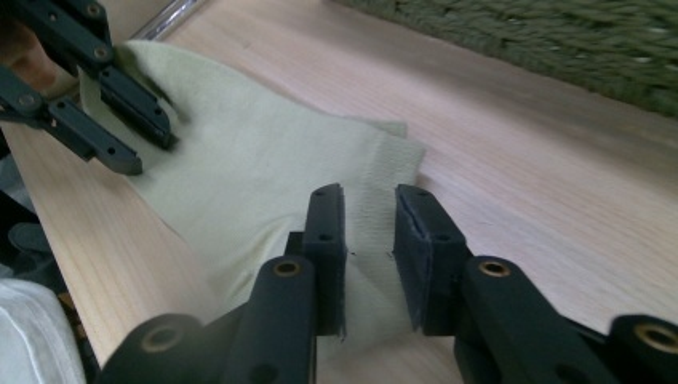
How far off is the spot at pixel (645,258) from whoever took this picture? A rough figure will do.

about 10cm

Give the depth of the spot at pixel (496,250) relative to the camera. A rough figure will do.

about 11cm

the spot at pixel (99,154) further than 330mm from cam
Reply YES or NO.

NO

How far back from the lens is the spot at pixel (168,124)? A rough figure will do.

about 17cm

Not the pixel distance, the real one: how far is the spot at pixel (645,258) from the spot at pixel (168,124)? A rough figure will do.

about 19cm

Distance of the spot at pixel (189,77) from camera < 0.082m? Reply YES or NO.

NO

